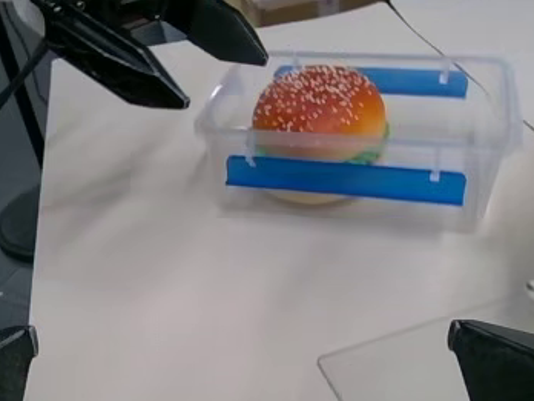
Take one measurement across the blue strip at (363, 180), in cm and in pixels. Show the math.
True span ≈ 14.2 cm
Endpoints: (228, 169), (463, 189)
Span in the image = √((463 - 228)² + (189 - 169)²) = 236 px
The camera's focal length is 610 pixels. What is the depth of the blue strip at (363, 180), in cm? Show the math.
Depth = focal length · true span / span in the image = 610 · 14.2 / 236 = 36.7 cm
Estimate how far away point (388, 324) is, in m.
0.331
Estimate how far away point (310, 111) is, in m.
0.381
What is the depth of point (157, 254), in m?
0.398
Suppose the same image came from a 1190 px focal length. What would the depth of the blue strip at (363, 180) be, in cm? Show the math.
Depth = focal length · true span / span in the image = 1190 · 14.2 / 236 = 71.6 cm
